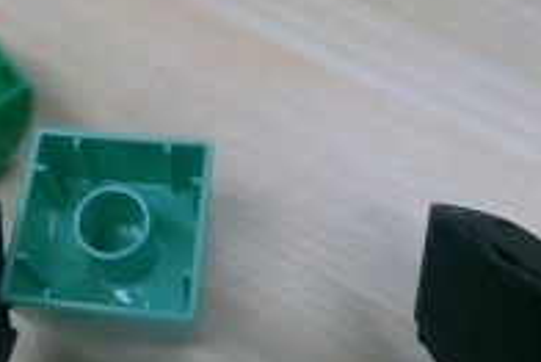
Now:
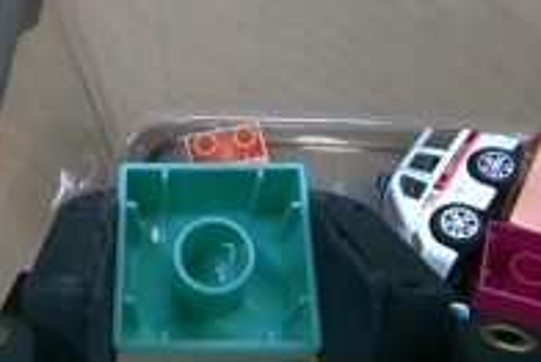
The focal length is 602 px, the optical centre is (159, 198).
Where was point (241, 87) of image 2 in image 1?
out of view
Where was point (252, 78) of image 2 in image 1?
out of view
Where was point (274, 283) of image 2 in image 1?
moved
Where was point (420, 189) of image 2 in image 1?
out of view
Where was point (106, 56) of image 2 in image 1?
out of view
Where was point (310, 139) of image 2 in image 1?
out of view
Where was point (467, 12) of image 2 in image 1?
out of view
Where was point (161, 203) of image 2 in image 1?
moved
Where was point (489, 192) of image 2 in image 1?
out of view
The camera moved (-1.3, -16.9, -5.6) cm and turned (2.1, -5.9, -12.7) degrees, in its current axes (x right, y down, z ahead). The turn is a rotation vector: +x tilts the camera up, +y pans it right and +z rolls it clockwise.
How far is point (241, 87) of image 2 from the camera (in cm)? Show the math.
In image 1: out of view, so can't triangulate
Depth by eye ≈ 27.1 cm
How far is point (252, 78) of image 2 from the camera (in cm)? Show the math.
In image 1: out of view, so can't triangulate
Depth by eye ≈ 26.5 cm
